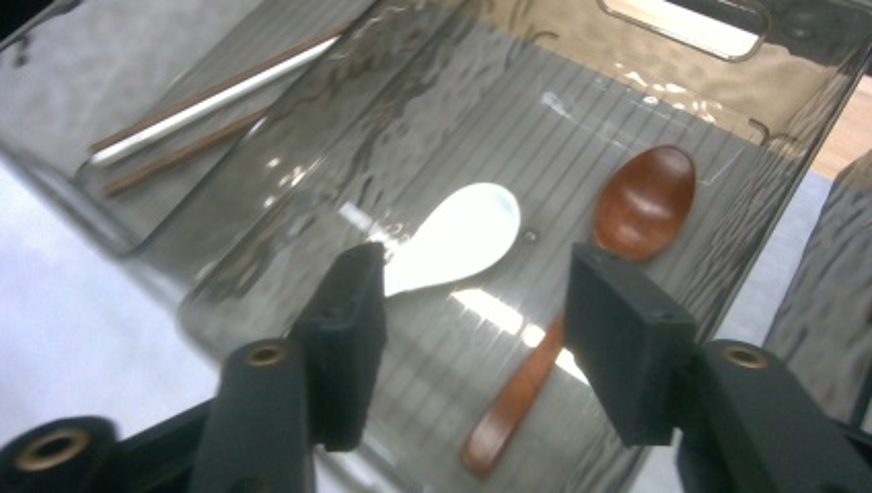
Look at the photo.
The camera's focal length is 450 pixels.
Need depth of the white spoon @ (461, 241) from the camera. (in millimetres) Roughly 220 millimetres
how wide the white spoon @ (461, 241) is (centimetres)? Roughly 3.8 centimetres
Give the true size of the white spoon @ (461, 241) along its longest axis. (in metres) Roughly 0.068 metres
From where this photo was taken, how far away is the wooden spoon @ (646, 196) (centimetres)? Roughly 21.2 centimetres
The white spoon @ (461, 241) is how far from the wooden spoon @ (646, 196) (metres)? Roughly 0.091 metres
